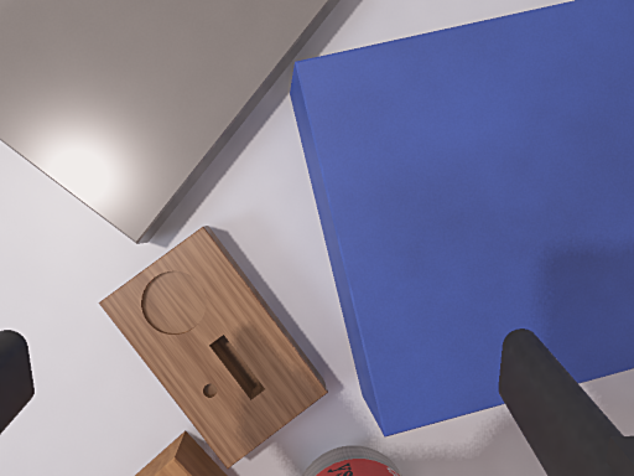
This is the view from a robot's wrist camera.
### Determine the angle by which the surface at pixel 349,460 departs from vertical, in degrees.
1 degree

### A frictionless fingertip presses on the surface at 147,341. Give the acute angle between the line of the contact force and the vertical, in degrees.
0 degrees

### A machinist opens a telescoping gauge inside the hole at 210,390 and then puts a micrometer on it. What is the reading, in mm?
6 mm

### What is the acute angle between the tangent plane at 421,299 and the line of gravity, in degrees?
90 degrees

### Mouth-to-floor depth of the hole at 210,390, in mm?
4 mm

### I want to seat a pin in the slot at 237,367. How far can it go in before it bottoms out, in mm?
15 mm

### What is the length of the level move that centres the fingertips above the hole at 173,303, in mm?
38 mm

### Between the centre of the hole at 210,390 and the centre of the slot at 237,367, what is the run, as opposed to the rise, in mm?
15 mm

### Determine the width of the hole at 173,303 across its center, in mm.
26 mm

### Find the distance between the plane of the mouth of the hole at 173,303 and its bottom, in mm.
3 mm

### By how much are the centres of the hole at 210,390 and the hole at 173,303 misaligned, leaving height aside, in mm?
39 mm

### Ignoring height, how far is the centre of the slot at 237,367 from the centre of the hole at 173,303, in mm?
37 mm

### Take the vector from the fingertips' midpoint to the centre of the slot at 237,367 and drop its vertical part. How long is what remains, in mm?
31 mm

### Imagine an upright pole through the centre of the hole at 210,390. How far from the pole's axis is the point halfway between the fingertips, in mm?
45 mm

